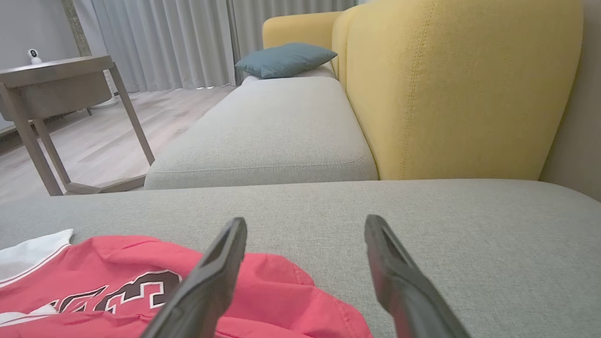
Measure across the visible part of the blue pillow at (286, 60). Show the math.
Real size ~ 51.7 cm
Endpoints: (244, 70), (329, 50)
Size in the image = sqrt((329 - 244)**2 + (70 - 50)**2) = 87 px
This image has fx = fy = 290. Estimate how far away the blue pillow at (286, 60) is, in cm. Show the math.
Depth = focal length * real size / size in the image = 290 * 51.7 / 87 = 172.3 cm
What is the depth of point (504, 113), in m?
0.511
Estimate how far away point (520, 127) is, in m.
0.525
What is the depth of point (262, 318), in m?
0.232
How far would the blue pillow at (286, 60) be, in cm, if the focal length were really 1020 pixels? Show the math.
Depth = focal length * real size / size in the image = 1020 * 51.7 / 87 = 606.1 cm
